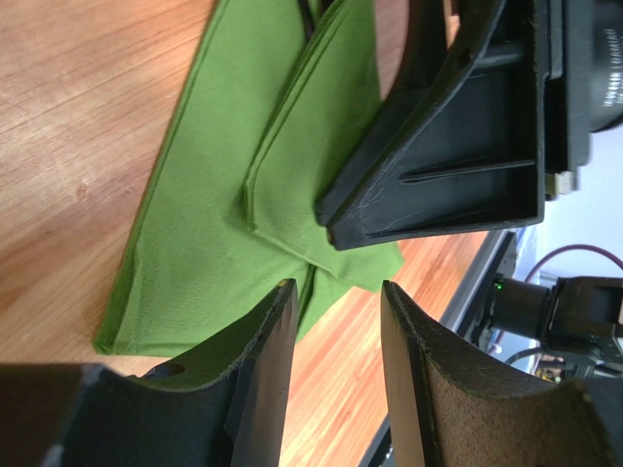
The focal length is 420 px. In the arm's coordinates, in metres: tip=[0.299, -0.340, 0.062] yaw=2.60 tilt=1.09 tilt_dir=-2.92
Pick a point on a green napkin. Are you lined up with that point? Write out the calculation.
Green napkin: pixel (203, 266)
Going straight down, the gripper lands at: (243, 266)
Gap right in the image ≈ -0.020 m
Gap up in the image ≈ 0.004 m
Image right, in the arm's axes = (cos(yaw), sin(yaw)) = (cos(2.60), sin(2.60)) = (-0.857, 0.516)
Image up, in the arm's axes = (-sin(yaw), cos(yaw)) = (-0.516, -0.857)
Move = gap right · image right + gap up · image up = -0.020 · (-0.857, 0.516) + 0.004 · (-0.516, -0.857) = (0.015, -0.014) m
New position = tip + move = (0.299, -0.340) + (0.015, -0.014) = (0.314, -0.354) m
Distance to move = √(0.015² + (-0.014)²) = 0.021 m
Lined up (within 0.02 m)? 0.021 ≥ 0.02, so no
